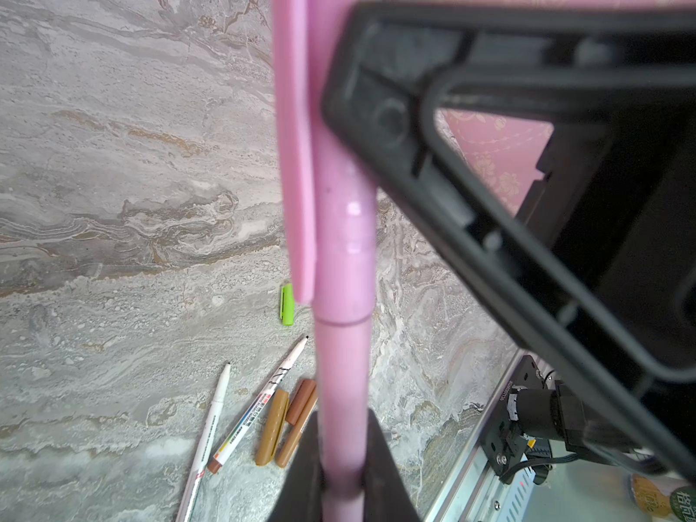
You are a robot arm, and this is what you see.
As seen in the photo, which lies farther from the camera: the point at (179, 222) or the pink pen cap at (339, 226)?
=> The point at (179, 222) lies farther out.
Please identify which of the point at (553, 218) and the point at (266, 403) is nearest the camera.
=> That would be the point at (553, 218).
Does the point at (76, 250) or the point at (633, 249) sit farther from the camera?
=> The point at (76, 250), it's more distant.
